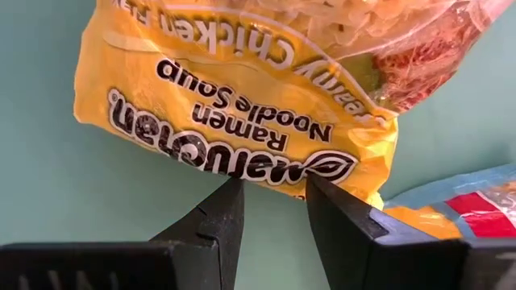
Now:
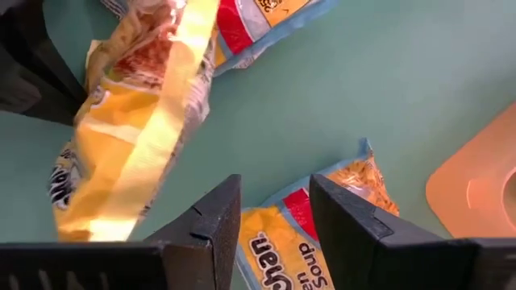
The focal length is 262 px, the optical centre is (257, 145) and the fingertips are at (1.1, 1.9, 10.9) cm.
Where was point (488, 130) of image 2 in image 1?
out of view
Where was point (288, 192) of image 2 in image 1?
[449, 193]
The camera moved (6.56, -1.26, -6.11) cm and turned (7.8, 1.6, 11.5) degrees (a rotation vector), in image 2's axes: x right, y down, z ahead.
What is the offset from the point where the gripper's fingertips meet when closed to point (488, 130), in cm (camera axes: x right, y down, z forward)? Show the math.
Match in image 1: out of view, so can't triangulate
Depth ~ 21.2 cm
Right of the camera ~ 18.9 cm
Down from the camera ~ -1.2 cm
Offset = (right, down, depth) - fingertips = (18.9, -1.2, 21.2) - (1.1, 1.9, 10.9) = (17.8, -3.1, 10.3) cm
Between the fingers? no
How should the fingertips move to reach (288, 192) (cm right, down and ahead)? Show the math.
Match in image 1: (449, 193)
Lens distortion: small
Corrected for the turn = (449, 193) rotated by (-7.8, -1.6, -11.5) degrees = (452, 190)
Shift in x = 452 - 288 = 164 px
Pixels from centre = 452 - 257 = 195 px
Depth = (focal length * move right - pixels from centre * move ahead) / shift = (262 * 6.56 - 195 * (-6.11)) / 164 = (1718.72 - (-1191.45)) / 164 = 2910.17 / 164 = 17.7 cm
Right of the camera = (x - centre x) * depth / focal length = (288 - 257) * 17.7 / 262 = 2.1 cm
Down from the camera = (y - centre y) * depth / focal length = (192 - 145) * 17.7 / 262 = 3.2 cm
Offset = (right, down, depth) - fingertips = (2.1, 3.2, 17.7) - (1.1, 1.9, 10.9) = (1.0, 1.3, 6.8) cm
Between the fingers? no
